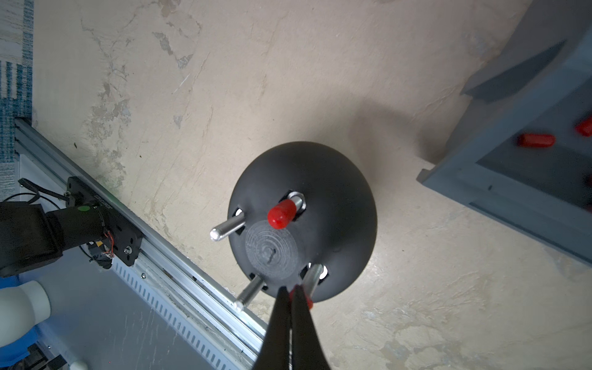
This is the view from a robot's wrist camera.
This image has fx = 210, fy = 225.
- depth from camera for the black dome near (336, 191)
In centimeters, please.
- Roughly 12.7 centimeters from the viewpoint.
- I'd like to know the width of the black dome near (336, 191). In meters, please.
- Looks like 0.102 meters.
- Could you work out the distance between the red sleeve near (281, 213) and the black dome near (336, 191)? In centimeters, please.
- 4.3 centimeters
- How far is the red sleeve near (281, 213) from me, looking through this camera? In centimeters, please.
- I'd say 9.9 centimeters.
